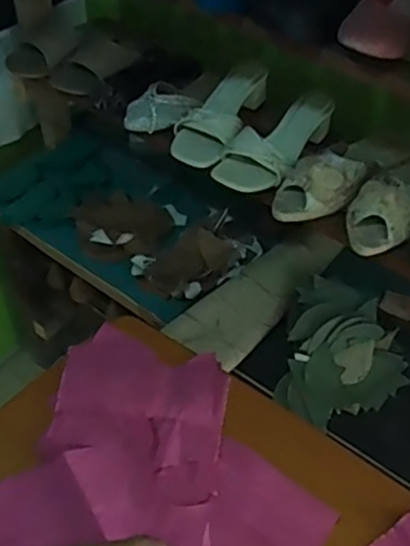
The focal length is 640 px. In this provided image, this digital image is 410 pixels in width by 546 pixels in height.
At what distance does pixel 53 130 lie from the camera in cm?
130.6

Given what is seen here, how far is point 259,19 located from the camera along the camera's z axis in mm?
712

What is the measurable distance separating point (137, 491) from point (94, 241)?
1.701 ft

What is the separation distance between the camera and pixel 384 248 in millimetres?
828

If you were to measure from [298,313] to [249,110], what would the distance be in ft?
1.101

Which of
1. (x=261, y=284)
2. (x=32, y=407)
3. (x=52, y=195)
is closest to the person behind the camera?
(x=32, y=407)

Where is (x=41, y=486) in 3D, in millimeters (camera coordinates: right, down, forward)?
(-193, 251, 738)

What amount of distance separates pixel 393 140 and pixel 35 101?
674 mm

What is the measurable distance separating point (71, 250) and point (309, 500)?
637mm

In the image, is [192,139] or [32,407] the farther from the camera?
[192,139]

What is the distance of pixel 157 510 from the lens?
74.1cm

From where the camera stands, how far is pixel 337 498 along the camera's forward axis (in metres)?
0.839

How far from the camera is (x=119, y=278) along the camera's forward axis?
3.688ft

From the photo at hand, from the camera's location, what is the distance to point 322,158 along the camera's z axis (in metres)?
0.870

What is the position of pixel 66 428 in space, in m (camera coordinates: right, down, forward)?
(-0.172, 0.194, 0.786)

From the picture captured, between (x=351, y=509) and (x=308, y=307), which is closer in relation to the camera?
(x=351, y=509)

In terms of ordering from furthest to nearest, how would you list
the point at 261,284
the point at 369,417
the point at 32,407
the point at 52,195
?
the point at 52,195, the point at 261,284, the point at 369,417, the point at 32,407

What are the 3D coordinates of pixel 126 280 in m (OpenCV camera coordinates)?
(-0.139, 0.013, 1.126)

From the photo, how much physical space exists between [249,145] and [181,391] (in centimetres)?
36.2

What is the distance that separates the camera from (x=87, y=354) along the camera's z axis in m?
0.864

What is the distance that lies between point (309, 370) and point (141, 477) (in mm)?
326

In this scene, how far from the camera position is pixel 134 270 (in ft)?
3.671

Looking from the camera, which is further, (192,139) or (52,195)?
(52,195)
